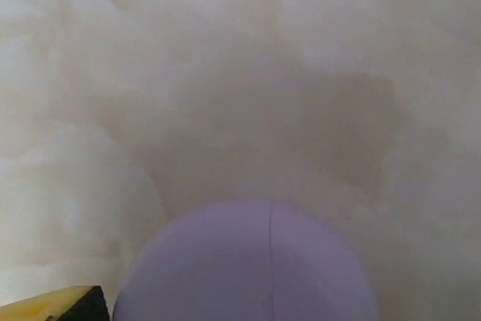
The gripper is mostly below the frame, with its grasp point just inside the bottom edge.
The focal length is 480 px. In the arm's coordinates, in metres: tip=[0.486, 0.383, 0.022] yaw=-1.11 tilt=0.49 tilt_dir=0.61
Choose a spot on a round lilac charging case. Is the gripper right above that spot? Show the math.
Round lilac charging case: at (246, 315)
Spot straight below the gripper: (296, 309)
Offset right in the image ≈ -0.008 m
Offset up in the image ≈ 0.003 m
Image right, in the arm's axes = (cos(yaw), sin(yaw)) = (cos(-1.11), sin(-1.11)) = (0.445, -0.896)
Image up, in the arm's axes = (-sin(yaw), cos(yaw)) = (0.896, 0.445)
Move = offset right × image right + offset up × image up = -0.008 × (0.445, -0.896) + 0.003 × (0.896, 0.445) = (-0.001, 0.009) m
Goal = tip + move = (0.486, 0.383) + (-0.001, 0.009) = (0.485, 0.392) m
Distance to move = √((-0.001)² + 0.009²) = 0.009 m
Lined up (within 0.02 m)? 0.009 < 0.02, so yes
